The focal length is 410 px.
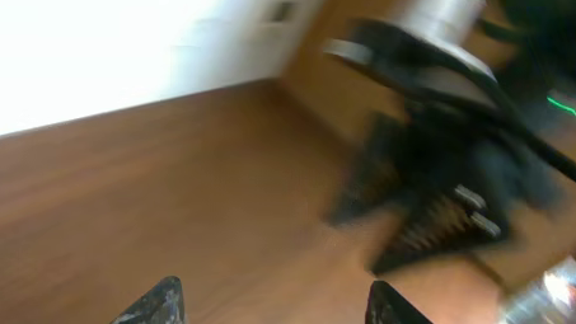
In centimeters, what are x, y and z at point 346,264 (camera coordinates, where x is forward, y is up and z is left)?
(77.7, -19.2, -10.9)

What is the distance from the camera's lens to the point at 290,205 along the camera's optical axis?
822mm

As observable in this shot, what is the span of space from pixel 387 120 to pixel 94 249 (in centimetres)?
46.1

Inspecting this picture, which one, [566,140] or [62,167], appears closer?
[62,167]

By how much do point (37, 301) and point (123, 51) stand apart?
40.2cm

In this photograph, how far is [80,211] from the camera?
588 millimetres

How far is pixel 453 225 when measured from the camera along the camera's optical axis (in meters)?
0.22

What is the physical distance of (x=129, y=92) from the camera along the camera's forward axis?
2.503 feet

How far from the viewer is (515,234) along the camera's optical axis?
20.8 cm

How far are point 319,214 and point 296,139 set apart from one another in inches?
9.35

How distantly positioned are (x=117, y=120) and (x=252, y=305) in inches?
16.37

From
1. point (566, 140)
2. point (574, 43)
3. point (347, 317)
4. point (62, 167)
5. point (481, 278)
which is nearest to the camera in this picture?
point (574, 43)

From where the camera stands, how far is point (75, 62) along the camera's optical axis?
0.62m

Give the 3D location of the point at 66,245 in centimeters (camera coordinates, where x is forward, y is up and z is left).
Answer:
(54.1, -11.1, 29.2)

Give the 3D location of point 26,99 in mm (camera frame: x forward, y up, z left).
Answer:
(601, 92, 388)

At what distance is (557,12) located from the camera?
215 mm

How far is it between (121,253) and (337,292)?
14.23 inches

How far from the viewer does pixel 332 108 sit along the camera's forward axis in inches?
45.38

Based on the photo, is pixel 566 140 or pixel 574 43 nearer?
pixel 574 43

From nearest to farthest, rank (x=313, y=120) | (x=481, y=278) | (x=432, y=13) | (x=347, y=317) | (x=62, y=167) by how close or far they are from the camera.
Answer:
(x=432, y=13) < (x=62, y=167) < (x=347, y=317) < (x=481, y=278) < (x=313, y=120)

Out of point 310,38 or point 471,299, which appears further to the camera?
point 310,38

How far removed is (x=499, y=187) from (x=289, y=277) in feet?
1.74

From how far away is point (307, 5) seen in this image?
103.9 cm
